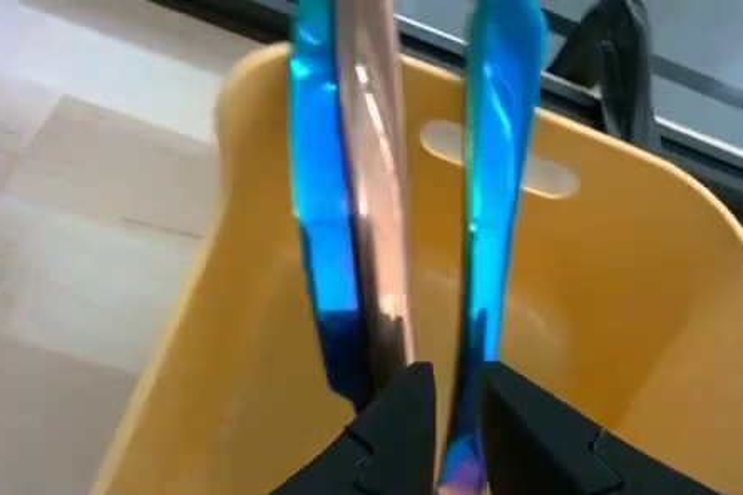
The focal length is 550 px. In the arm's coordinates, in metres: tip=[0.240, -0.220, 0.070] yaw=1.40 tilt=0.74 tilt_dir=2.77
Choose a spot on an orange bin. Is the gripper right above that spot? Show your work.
Orange bin: pixel (633, 331)
Spot straight below the gripper: (405, 438)
Error right in the image ≈ 0.069 m
Error up in the image ≈ 0.031 m
Image right, in the arm's axes = (cos(yaw), sin(yaw)) = (cos(1.40), sin(1.40)) = (0.170, 0.985)
Image up, in the arm's axes = (-sin(yaw), cos(yaw)) = (-0.985, 0.170)
Move = error right × image right + error up × image up = 0.069 × (0.170, 0.985) + 0.031 × (-0.985, 0.170) = (-0.019, 0.073) m
Target = tip + move = (0.240, -0.220) + (-0.019, 0.073) = (0.221, -0.147) m
Distance to move = √((-0.019)² + 0.073²) = 0.075 m
Lined up (within 0.02 m)? 0.075 ≥ 0.02, so no
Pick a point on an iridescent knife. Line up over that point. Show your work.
Iridescent knife: pixel (507, 32)
Spot straight below the gripper: (405, 438)
Error right in the image ≈ 0.007 m
Error up in the image ≈ 0.081 m
Image right, in the arm's axes = (cos(yaw), sin(yaw)) = (cos(1.40), sin(1.40)) = (0.170, 0.985)
Image up, in the arm's axes = (-sin(yaw), cos(yaw)) = (-0.985, 0.170)
Move = error right × image right + error up × image up = 0.007 × (0.170, 0.985) + 0.081 × (-0.985, 0.170) = (-0.079, 0.021) m
Target = tip + move = (0.240, -0.220) + (-0.079, 0.021) = (0.161, -0.199) m
Distance to move = √((-0.079)² + 0.021²) = 0.082 m
Lined up already (within 0.02 m)? 0.082 ≥ 0.02, so no
